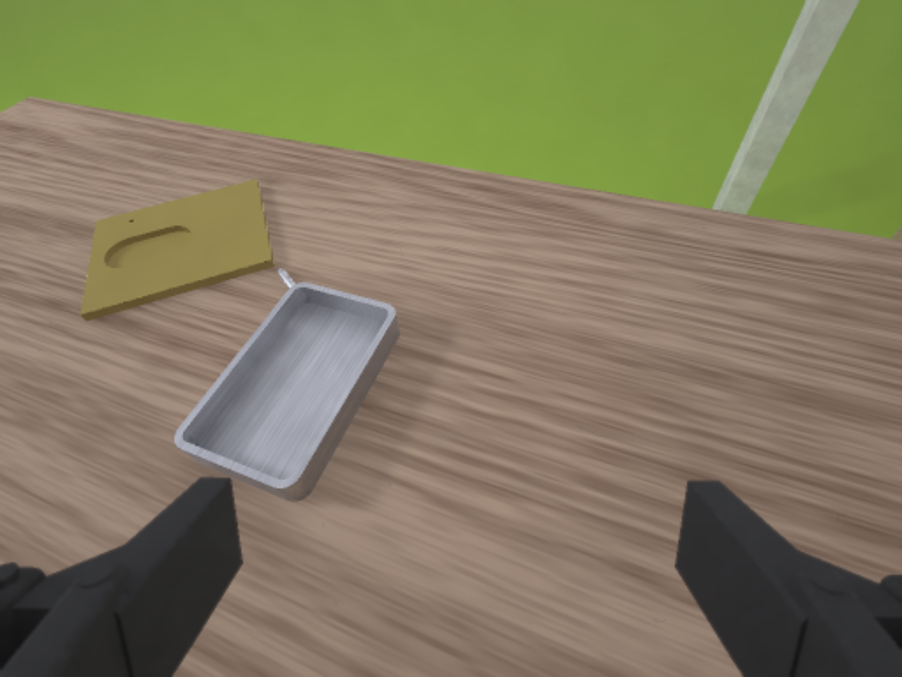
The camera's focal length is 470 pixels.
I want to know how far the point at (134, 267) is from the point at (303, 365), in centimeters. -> 24
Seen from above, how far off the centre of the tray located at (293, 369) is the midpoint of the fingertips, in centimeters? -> 22
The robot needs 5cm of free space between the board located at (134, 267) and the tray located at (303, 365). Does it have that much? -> Yes
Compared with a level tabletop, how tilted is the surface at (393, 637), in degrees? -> 0
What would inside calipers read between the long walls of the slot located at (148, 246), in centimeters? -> 5
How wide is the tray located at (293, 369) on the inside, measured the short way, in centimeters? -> 10
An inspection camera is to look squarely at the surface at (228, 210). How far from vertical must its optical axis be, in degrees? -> 0
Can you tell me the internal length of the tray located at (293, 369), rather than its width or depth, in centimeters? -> 16
